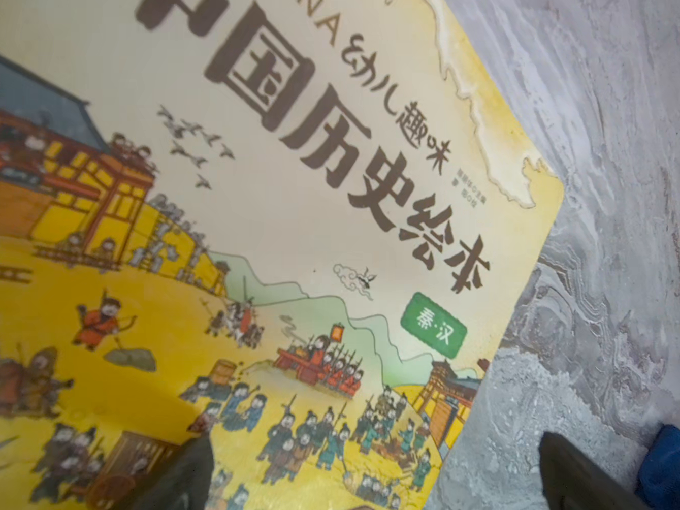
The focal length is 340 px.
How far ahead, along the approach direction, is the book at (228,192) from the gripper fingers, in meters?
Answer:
0.030 meters
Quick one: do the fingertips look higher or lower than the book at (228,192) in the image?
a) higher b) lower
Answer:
b)
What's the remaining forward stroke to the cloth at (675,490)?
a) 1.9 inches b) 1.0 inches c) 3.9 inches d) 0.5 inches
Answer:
c)
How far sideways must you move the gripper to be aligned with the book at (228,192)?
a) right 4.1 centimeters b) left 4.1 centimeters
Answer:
b)
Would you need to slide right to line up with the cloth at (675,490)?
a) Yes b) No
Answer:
a)
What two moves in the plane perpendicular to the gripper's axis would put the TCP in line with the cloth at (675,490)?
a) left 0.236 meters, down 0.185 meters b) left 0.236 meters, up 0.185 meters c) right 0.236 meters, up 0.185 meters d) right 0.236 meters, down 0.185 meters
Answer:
d)
